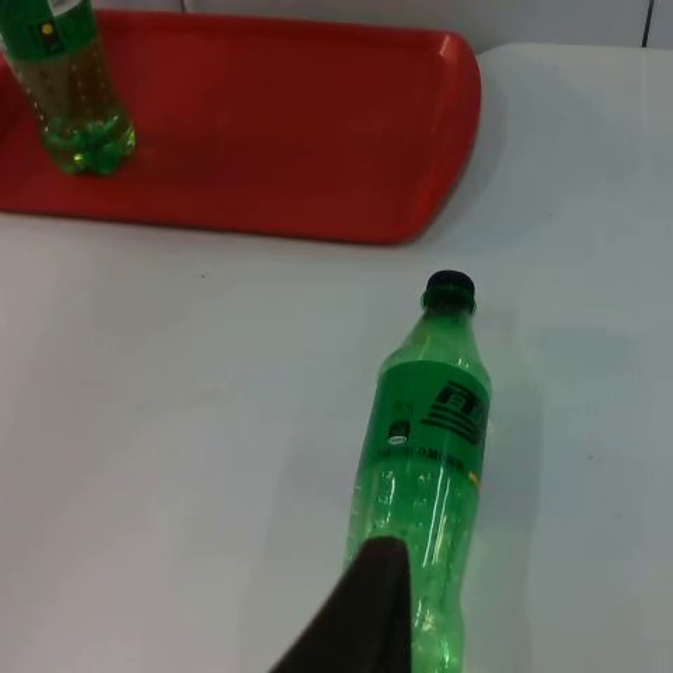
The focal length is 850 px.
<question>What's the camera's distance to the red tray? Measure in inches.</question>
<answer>26</answer>
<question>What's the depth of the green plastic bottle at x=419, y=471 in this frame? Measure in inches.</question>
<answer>15</answer>
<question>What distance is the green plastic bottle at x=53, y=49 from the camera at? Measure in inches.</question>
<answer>21</answer>
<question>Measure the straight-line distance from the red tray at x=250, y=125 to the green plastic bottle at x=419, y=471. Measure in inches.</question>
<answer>15</answer>
